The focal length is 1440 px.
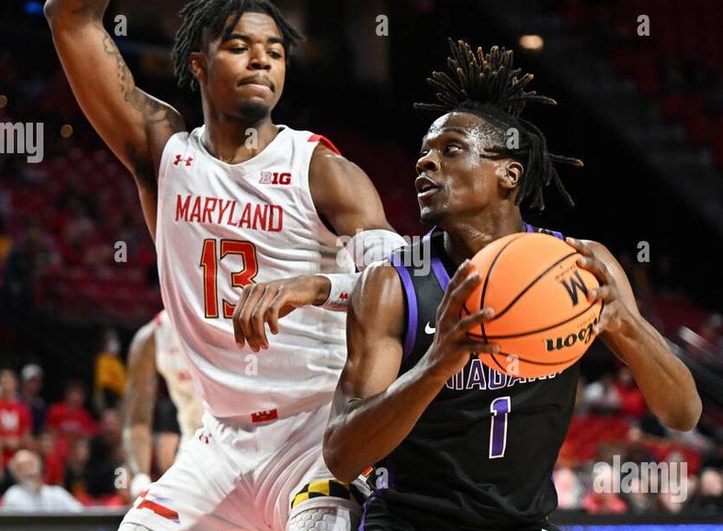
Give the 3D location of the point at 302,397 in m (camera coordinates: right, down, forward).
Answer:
(-0.17, 0.38, 4.19)

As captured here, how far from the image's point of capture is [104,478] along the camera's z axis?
34.6 ft

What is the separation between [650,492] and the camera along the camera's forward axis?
12.0 metres

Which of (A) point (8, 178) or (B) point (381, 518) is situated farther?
(A) point (8, 178)

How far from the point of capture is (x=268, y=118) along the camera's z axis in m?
4.42

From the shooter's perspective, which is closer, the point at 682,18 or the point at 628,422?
the point at 628,422

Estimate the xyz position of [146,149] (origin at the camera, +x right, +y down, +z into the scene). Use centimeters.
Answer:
(-66, -36, 446)

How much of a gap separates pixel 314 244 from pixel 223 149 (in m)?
0.42

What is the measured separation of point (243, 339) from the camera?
3.59 m

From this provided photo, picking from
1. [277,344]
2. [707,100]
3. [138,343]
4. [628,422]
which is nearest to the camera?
[277,344]

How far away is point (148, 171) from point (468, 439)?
1.42 meters

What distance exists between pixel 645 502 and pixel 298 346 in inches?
316

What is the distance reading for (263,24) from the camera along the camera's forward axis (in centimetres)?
435

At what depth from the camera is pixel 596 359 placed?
51.4 feet

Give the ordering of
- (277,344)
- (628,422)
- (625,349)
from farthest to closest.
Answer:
(628,422)
(277,344)
(625,349)

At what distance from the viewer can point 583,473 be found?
11934 mm

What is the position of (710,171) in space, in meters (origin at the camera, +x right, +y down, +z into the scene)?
(4.84, -1.31, 19.96)

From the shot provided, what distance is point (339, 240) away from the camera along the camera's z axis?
4265 millimetres

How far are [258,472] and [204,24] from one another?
4.51ft

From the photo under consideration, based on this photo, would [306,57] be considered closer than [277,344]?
No

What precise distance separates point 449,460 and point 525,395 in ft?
0.85

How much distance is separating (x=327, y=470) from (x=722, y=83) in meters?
17.4

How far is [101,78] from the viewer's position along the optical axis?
440cm
